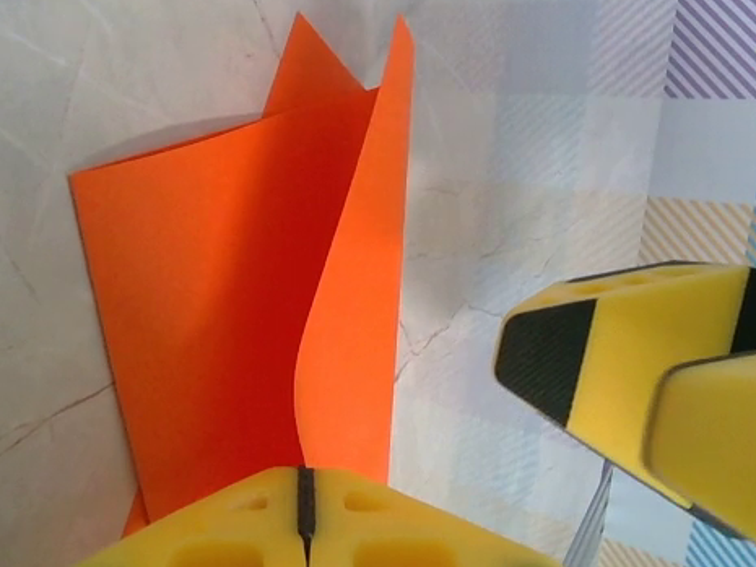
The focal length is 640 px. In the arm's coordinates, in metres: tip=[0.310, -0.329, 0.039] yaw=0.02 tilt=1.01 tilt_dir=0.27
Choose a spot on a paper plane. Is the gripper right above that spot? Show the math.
Paper plane: pixel (233, 312)
Going straight down, the gripper lands at: (209, 467)
Offset right in the picture ≈ 0.006 m
Offset up in the picture ≈ 0.024 m
Picture right, in the arm's axes = (cos(yaw), sin(yaw)) = (cos(0.02), sin(0.02)) = (1.000, 0.020)
Picture up, in the arm's axes = (-sin(yaw), cos(yaw)) = (-0.020, 1.000)
Move = offset right * picture right + offset up * picture up = 0.006 * (1.000, 0.020) + 0.024 * (-0.020, 1.000) = (0.006, 0.024) m
Goal = tip + move = (0.310, -0.329) + (0.006, 0.024) = (0.316, -0.305) m
Length of the move = sqrt(0.006^2 + 0.024^2) = 0.025 m
Lined up (within 0.02 m)? 0.025 >= 0.02, so no
